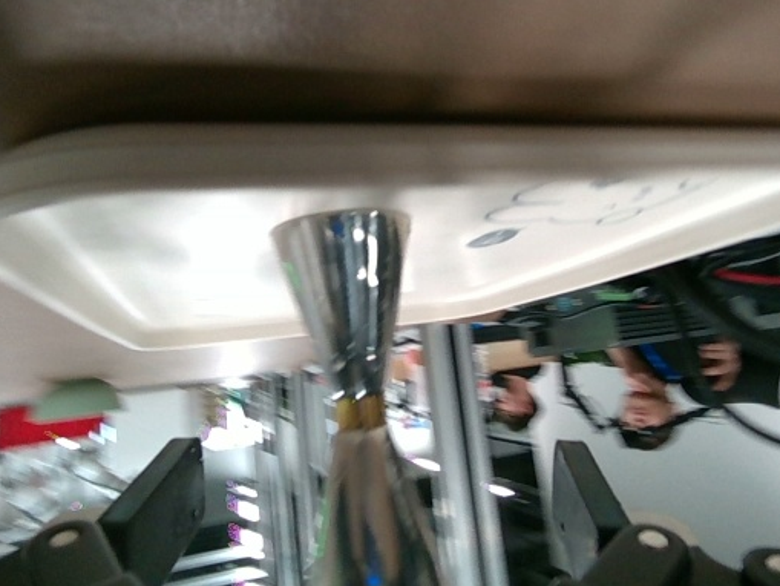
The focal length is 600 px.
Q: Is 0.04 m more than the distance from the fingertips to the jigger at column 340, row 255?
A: No
